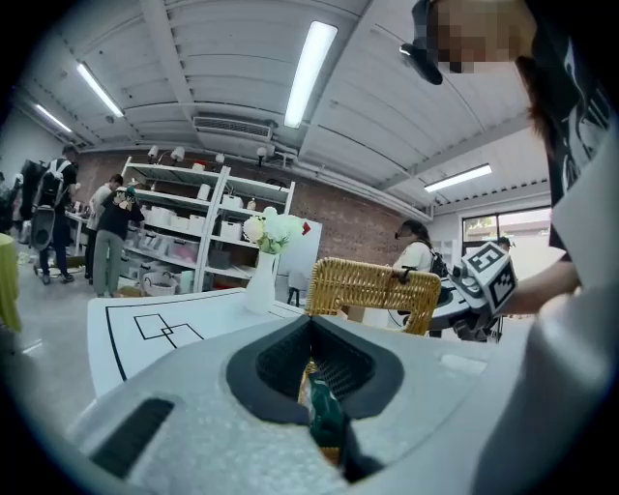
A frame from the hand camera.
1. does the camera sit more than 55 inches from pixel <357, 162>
yes
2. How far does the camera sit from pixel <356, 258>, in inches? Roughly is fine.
121 inches
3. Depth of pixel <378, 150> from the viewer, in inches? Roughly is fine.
82 inches
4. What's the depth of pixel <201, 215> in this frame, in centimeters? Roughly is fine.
219 centimeters
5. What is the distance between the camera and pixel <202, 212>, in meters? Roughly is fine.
2.19 meters
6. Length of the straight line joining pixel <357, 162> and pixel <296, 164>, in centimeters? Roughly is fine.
118 centimeters
